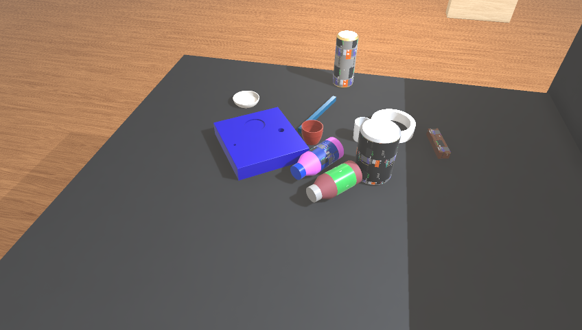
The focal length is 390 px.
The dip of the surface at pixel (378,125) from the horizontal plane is 0 degrees.
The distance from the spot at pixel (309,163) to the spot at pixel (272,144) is 99 millimetres.
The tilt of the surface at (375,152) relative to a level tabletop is 90 degrees.
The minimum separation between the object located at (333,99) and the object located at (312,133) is 13 millimetres.
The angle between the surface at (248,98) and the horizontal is 2 degrees.
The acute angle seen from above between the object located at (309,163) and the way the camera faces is 46 degrees.
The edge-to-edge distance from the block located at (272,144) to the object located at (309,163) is 5 millimetres.
